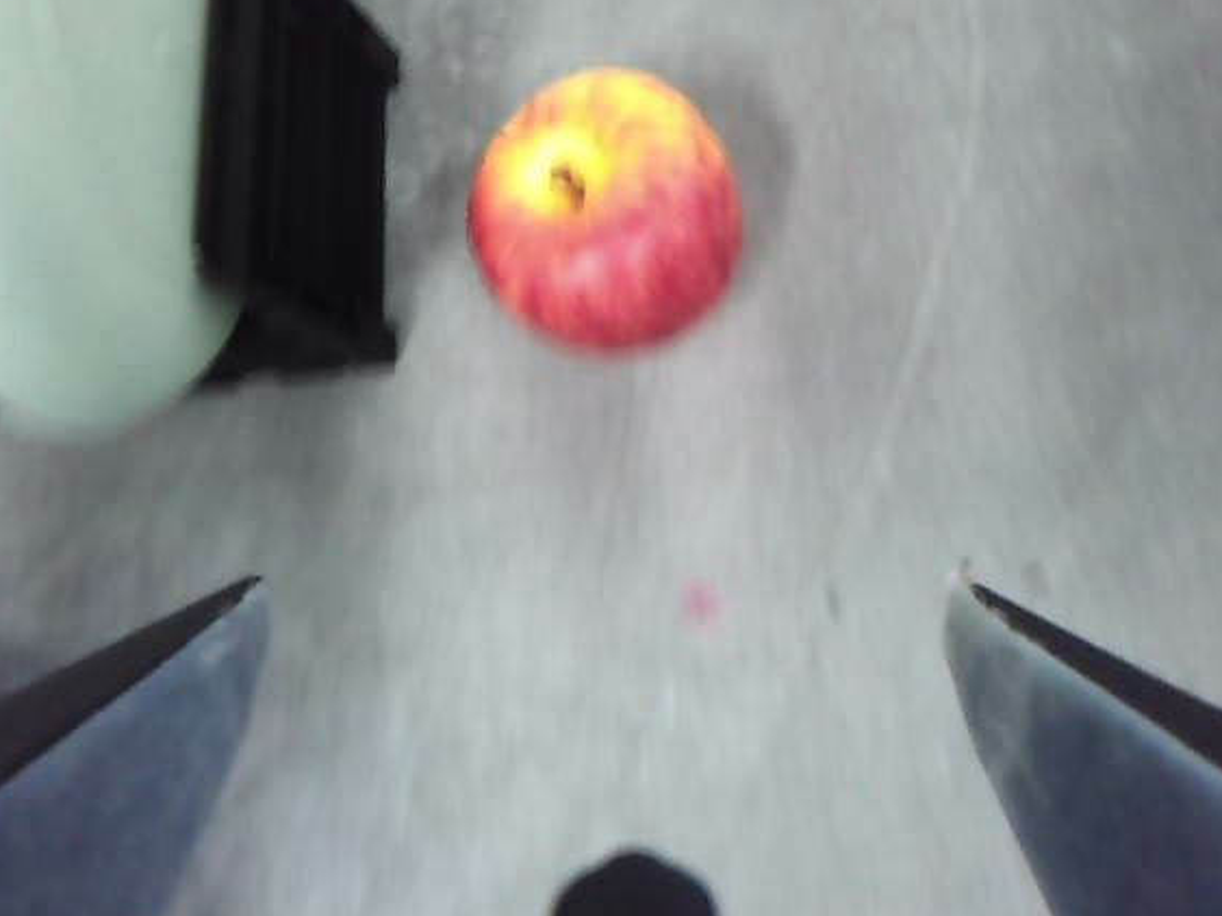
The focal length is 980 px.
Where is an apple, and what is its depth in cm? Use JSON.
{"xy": [606, 207], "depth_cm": 25.0}
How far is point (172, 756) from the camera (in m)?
0.101
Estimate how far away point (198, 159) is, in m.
0.270
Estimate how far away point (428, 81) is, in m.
0.353
